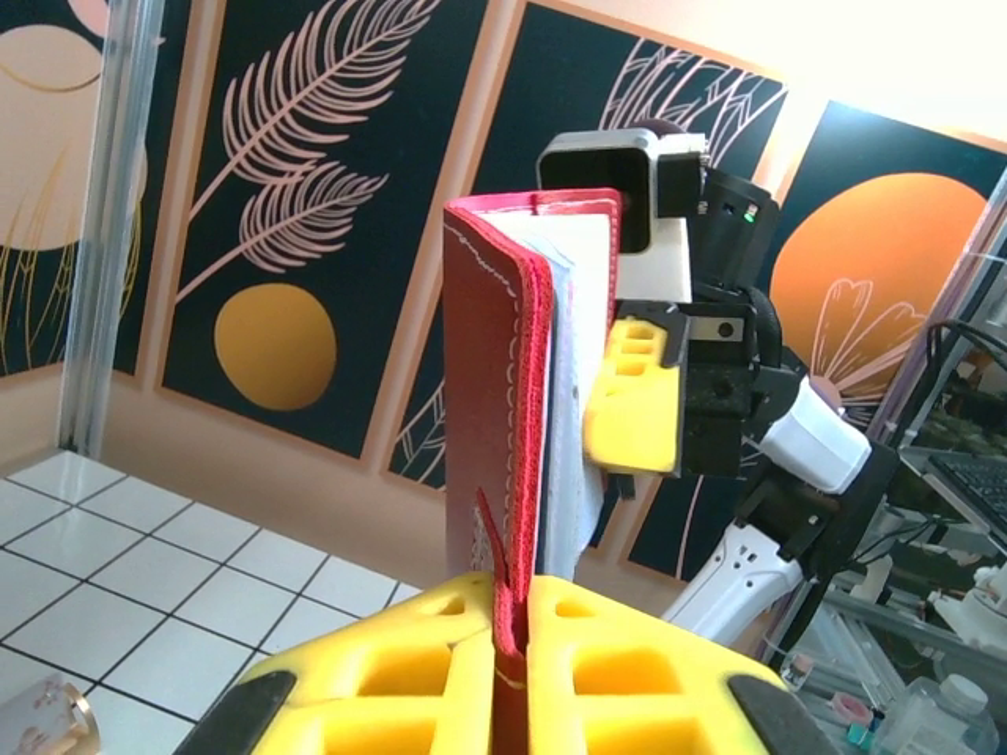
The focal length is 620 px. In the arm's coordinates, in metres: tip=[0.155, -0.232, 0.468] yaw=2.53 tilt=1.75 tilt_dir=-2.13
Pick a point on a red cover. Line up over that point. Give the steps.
Red cover: at (488, 460)
Going straight down, the gripper lands at: (509, 607)
Offset right in the image ≈ -0.009 m
Offset up in the image ≈ 0.014 m
Image right, in the arm's axes = (cos(yaw), sin(yaw)) = (cos(2.53), sin(2.53)) = (-0.819, 0.574)
Image up, in the arm's axes = (-sin(yaw), cos(yaw)) = (-0.574, -0.819)
Move = offset right × image right + offset up × image up = -0.009 × (-0.819, 0.574) + 0.014 × (-0.574, -0.819) = (-0.001, -0.017) m
Goal = tip + move = (0.155, -0.232) + (-0.001, -0.017) = (0.154, -0.249) m
Distance to move = √((-0.001)² + (-0.017)²) = 0.017 m
Already lined up (within 0.02 m)? 0.017 < 0.02, so yes
